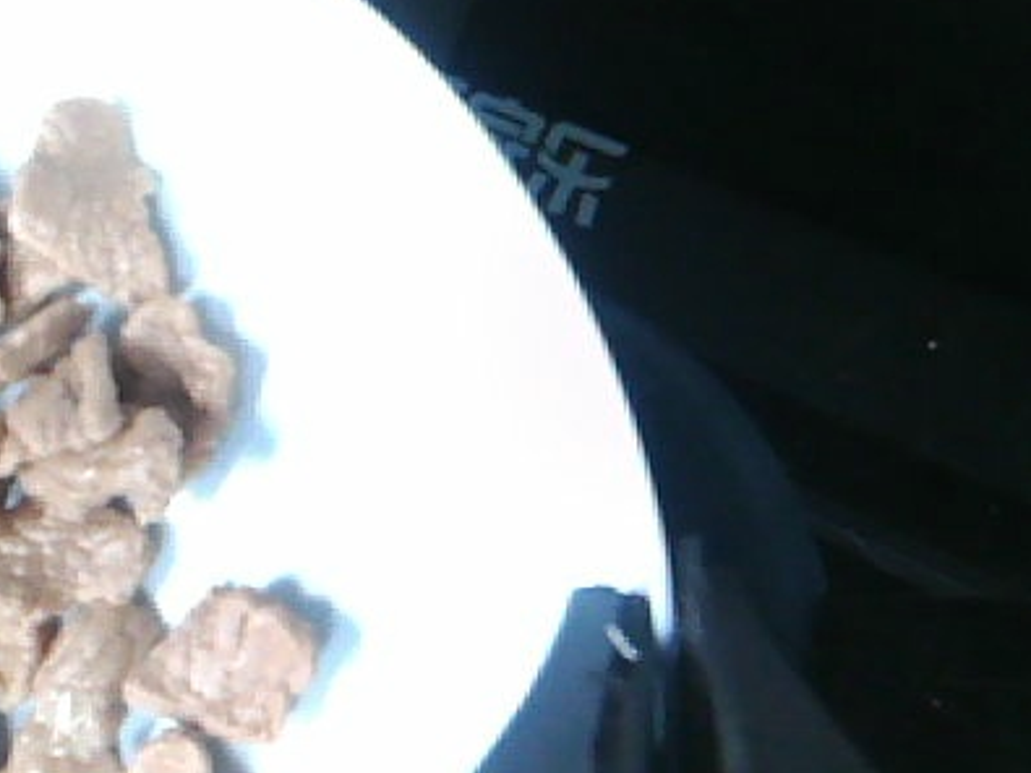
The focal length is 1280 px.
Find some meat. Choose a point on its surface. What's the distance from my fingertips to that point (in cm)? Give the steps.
Where the fingertips would meet: pixel (669, 680), depth ≈ 11.7 cm
Meat: pixel (230, 672), depth ≈ 13.7 cm
Ahead = object depth − fingertip depth = 13.7 − 11.7 = 2.0 cm
Right of the fingertips ≈ -4.6 cm
Down from the fingertips ≈ 0.5 cm
Total distance = √(ahead² + right² + down²) = √(2.0² + (-4.6)² + 0.5²) = 5.0 cm
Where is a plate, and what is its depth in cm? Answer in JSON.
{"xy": [431, 468], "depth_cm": 13.2}
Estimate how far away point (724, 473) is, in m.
0.186
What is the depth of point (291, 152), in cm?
13.3
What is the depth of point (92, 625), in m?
0.141
